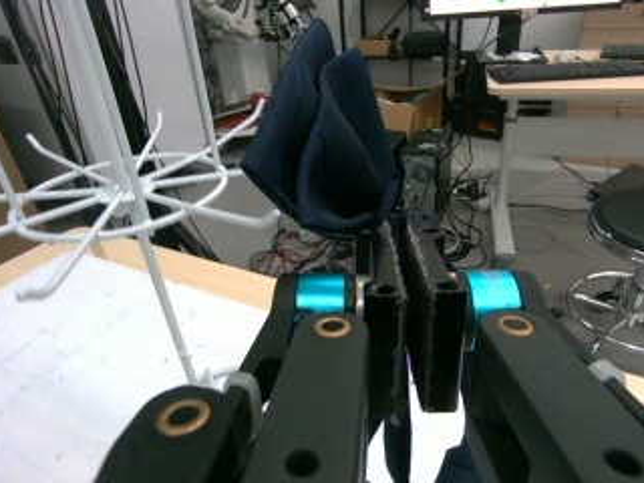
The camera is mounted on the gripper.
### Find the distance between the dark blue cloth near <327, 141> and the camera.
Roughly 0.4 ft

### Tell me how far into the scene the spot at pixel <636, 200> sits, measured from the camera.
Roughly 3.3 ft

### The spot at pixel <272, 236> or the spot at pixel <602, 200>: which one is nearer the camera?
The spot at pixel <602, 200>

